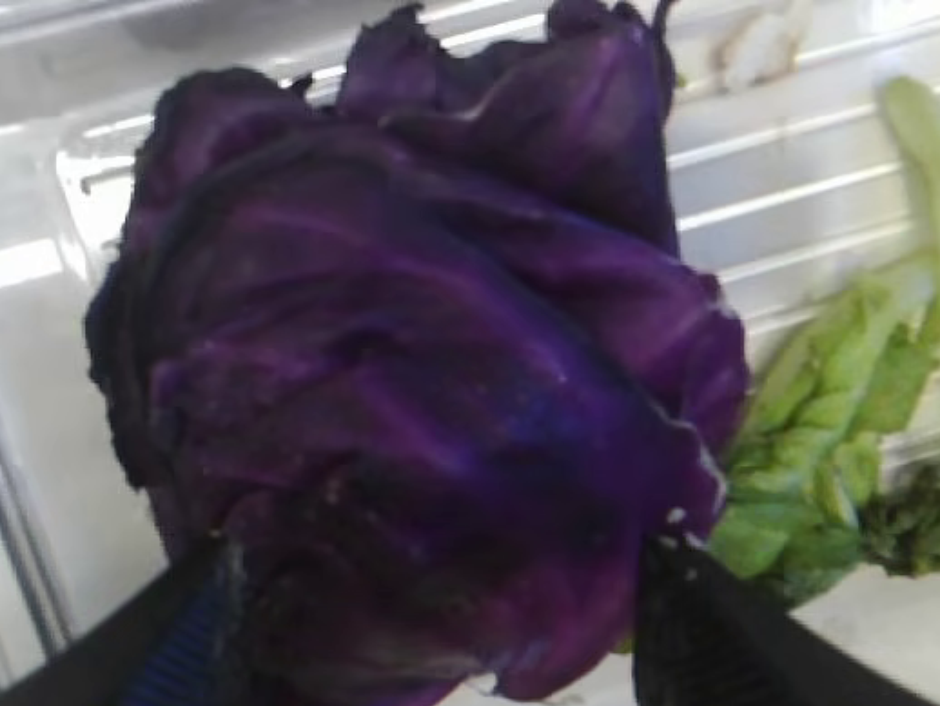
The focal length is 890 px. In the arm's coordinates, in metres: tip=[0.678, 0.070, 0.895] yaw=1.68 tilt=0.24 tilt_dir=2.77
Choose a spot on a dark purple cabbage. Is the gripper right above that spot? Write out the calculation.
Dark purple cabbage: pixel (416, 383)
Where the gripper would land: (435, 570)
Gap right in the image: about -0.002 m
Gap up in the image: about 0.028 m
Image right, in the arm's axes = (cos(yaw), sin(yaw)) = (cos(1.68), sin(1.68)) = (-0.109, 0.994)
Image up, in the arm's axes = (-sin(yaw), cos(yaw)) = (-0.994, -0.109)
Move = gap right * image right + gap up * image up = -0.002 * (-0.109, 0.994) + 0.028 * (-0.994, -0.109) = (-0.028, -0.005) m
Goal = tip + move = (0.678, 0.070) + (-0.028, -0.005) = (0.650, 0.065) m
Distance to move = sqrt((-0.028)^2 + (-0.005)^2) = 0.028 m
Lined up (within 0.02 m)? 0.028 >= 0.02, so no
